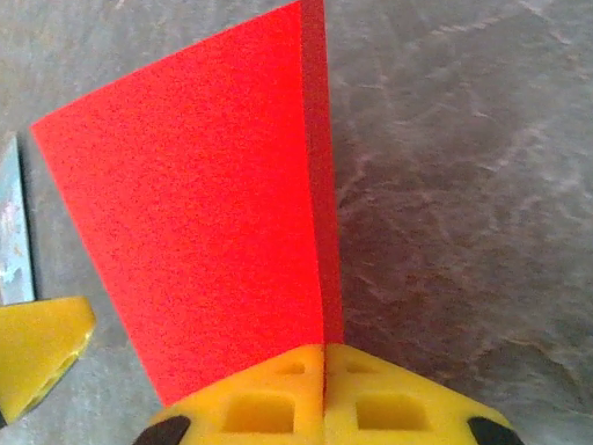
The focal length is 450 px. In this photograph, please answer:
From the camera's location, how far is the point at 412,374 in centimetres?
7.6

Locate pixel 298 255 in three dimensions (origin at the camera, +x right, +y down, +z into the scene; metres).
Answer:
(0.001, 0.008, 0.110)

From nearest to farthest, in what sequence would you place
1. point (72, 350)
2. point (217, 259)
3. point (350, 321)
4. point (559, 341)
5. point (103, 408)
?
1. point (559, 341)
2. point (217, 259)
3. point (350, 321)
4. point (72, 350)
5. point (103, 408)

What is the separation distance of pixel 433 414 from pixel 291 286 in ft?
0.171

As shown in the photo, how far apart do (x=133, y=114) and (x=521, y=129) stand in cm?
9.5

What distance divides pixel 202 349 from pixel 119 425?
0.583 ft

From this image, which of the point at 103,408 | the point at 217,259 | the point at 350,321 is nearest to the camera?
the point at 217,259

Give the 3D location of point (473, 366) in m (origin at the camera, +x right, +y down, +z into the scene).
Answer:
(0.043, 0.035, 0.109)

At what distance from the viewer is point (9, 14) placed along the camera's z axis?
0.452 meters

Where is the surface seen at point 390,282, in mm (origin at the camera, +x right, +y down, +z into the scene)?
(27, 17, 127)

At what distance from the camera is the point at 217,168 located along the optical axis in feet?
0.367

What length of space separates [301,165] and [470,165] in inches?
1.64

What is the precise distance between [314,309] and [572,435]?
0.061 metres

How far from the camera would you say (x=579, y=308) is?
0.092 meters

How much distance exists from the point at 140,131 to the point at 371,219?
0.219 ft

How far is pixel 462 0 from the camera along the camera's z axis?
10.8 cm

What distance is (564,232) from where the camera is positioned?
0.093 m

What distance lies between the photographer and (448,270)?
11.3 cm

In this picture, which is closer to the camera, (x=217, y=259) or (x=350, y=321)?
(x=217, y=259)

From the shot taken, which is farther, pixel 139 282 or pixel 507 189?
pixel 139 282

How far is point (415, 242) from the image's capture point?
12.0 centimetres

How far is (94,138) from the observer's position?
0.121m
